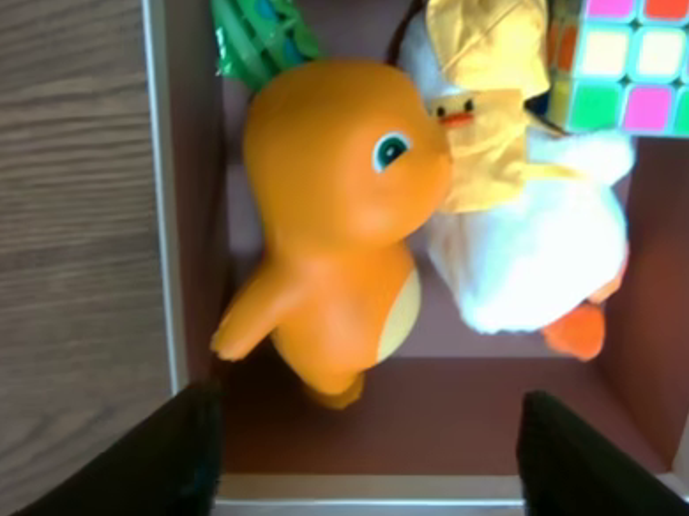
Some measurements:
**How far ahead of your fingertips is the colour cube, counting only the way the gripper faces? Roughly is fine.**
125 mm

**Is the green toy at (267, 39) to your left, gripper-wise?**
yep

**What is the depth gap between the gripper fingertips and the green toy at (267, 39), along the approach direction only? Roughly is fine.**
125 mm

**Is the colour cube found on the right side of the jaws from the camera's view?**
yep

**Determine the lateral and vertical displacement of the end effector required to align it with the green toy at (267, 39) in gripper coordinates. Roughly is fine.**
left 35 mm, up 38 mm

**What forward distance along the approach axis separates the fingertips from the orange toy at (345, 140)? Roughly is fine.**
80 mm

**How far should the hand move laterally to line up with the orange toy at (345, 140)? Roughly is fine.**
left 7 mm

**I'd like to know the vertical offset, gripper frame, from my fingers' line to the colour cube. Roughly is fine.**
up 45 mm

